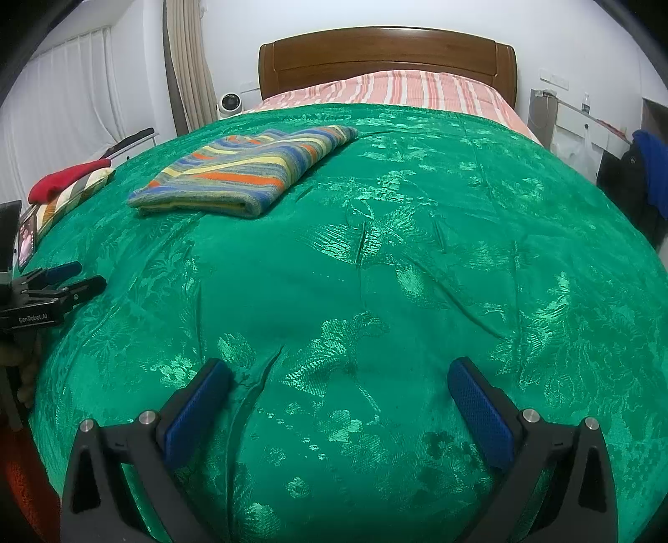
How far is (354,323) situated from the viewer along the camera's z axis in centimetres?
10.7

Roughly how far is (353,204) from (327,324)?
0.105 meters

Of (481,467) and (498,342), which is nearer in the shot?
(481,467)

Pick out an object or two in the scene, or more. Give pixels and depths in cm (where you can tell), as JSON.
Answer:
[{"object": "bedspread", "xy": [418, 272], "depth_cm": 12.7}, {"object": "sweater", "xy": [246, 171], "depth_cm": 19.7}, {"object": "blue cloth", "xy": [654, 167]}, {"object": "white dresser", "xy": [585, 121]}]

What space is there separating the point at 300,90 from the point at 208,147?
1561mm

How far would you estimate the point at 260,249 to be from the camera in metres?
0.145

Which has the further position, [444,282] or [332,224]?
[332,224]

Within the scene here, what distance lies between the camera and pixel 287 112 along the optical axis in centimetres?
76.7

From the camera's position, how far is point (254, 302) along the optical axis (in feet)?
0.383

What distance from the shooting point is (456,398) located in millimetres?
83

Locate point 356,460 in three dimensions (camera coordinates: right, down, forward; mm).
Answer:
(6, 55, 69)

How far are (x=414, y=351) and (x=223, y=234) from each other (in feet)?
0.454

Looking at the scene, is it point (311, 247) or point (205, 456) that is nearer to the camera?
point (205, 456)

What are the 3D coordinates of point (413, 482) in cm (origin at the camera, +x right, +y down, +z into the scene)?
(2.4, 6.2, 6.2)

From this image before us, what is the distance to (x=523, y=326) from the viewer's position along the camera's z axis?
10.0cm

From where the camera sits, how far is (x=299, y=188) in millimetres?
207

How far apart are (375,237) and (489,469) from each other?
130 mm

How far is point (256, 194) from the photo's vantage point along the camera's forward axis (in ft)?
0.573
